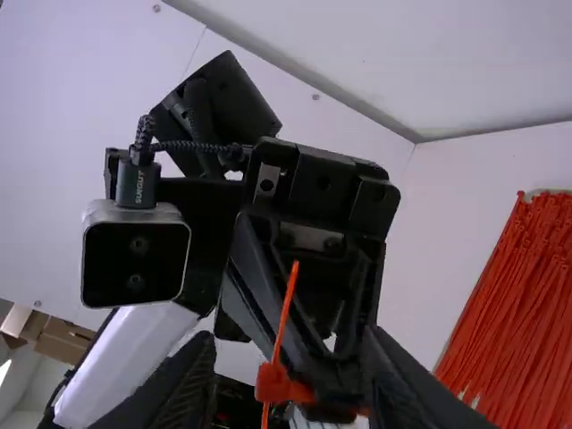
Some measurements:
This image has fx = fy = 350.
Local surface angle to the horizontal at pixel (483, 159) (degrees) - 0 degrees
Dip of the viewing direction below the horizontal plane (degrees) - 13 degrees
